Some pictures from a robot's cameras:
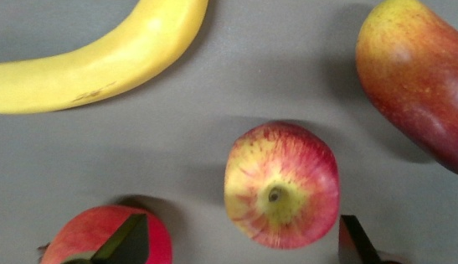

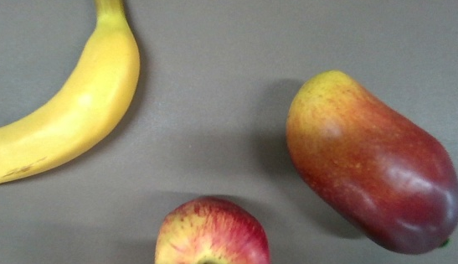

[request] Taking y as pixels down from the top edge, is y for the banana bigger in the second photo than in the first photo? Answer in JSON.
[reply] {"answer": "yes"}
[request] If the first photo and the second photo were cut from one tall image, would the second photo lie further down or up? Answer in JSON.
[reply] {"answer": "up"}
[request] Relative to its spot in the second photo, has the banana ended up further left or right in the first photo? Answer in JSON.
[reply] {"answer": "right"}
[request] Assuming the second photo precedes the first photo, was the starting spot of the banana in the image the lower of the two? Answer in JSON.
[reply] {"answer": "yes"}
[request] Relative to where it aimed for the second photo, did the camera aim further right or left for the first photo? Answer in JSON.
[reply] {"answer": "left"}
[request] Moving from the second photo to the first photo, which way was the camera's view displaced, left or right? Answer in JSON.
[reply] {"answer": "left"}
